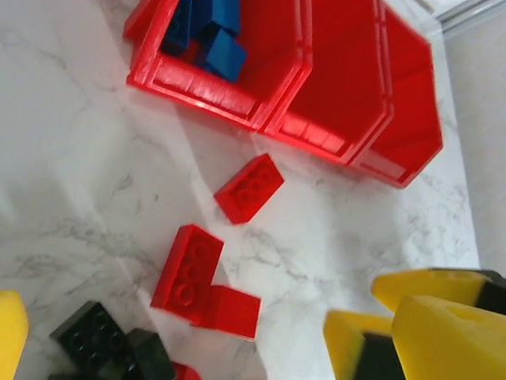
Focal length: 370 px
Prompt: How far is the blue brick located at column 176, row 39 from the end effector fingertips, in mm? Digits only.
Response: 245

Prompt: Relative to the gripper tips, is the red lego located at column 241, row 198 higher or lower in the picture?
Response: higher

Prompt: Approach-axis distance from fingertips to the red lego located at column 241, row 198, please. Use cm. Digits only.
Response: 19.4

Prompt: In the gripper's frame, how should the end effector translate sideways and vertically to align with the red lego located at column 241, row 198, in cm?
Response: right 2.4; down 7.6

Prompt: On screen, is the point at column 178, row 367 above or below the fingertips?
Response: below

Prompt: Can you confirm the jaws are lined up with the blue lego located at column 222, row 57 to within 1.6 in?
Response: yes

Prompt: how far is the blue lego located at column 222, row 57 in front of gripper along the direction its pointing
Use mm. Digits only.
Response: 248

